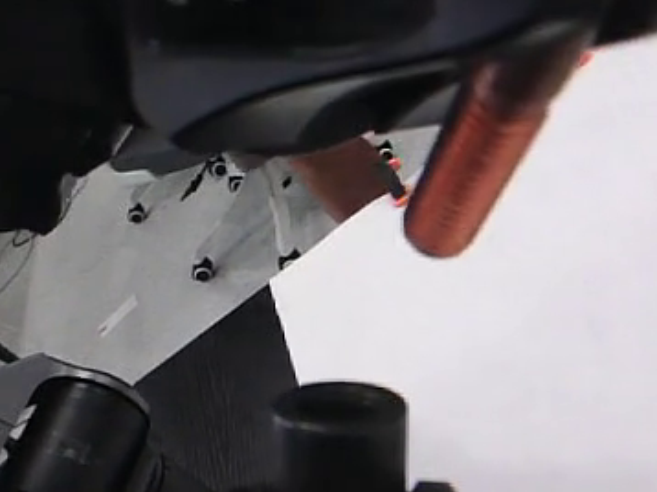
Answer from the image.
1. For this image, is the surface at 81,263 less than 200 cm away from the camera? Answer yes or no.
no
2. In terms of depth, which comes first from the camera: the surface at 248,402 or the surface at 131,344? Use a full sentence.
Of the two, the surface at 248,402 and the surface at 131,344, the one nearest the camera is the surface at 248,402.
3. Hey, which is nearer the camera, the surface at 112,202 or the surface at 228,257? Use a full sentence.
Of the surface at 112,202 and the surface at 228,257, the camera is closer to the surface at 228,257.
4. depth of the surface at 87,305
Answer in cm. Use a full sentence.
By my estimate, the surface at 87,305 is 306 cm from the camera.
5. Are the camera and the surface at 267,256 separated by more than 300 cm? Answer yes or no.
no
